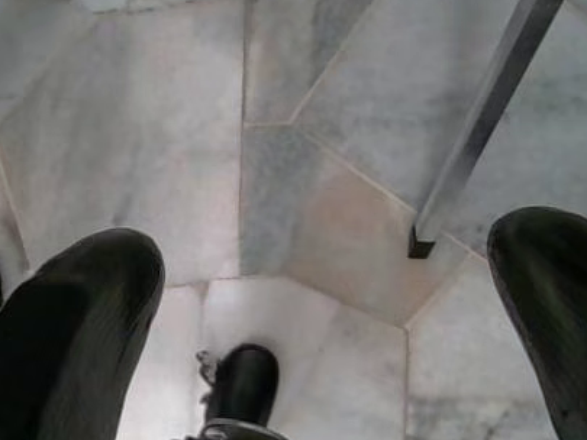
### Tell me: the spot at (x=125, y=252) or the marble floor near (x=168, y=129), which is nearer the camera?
spot at (x=125, y=252)

